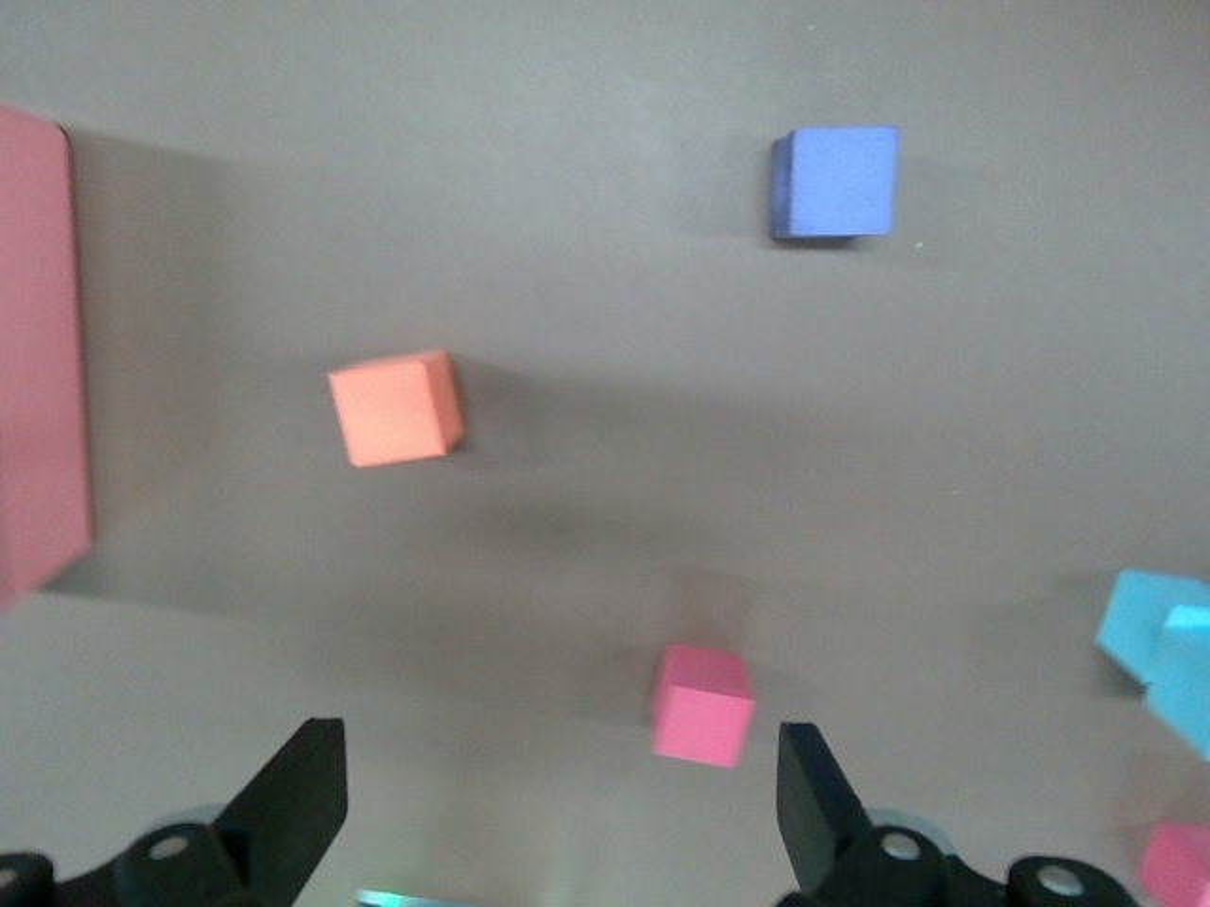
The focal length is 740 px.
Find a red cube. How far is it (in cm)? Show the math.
Position in the image: (704, 705)
Edges: (693, 760), (713, 649)
Apparent size = √((713 - 693)² + (760 - 649)²) = 113 px
Real size ≈ 8.3 cm
Distance = focal length · real size / apparent size = 740 · 8.3 / 113 = 54.4 cm
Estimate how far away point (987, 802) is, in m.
0.609
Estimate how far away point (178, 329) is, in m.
0.508
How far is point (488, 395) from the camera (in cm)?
51.8
